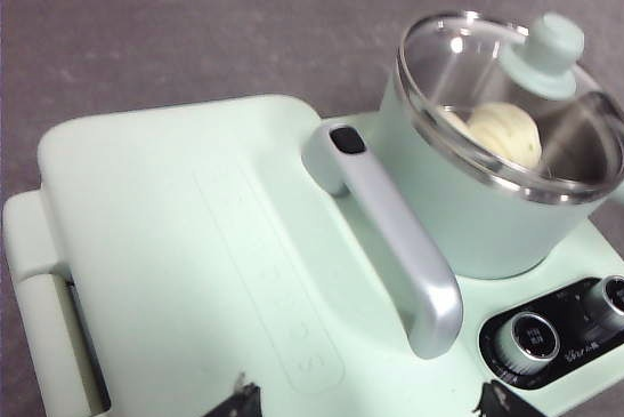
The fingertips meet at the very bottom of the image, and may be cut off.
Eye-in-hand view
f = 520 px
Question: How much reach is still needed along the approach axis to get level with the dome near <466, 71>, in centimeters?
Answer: 28.8 cm.

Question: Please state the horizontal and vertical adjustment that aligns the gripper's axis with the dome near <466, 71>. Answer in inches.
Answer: 2.5 in to the right, then 3.0 in up.

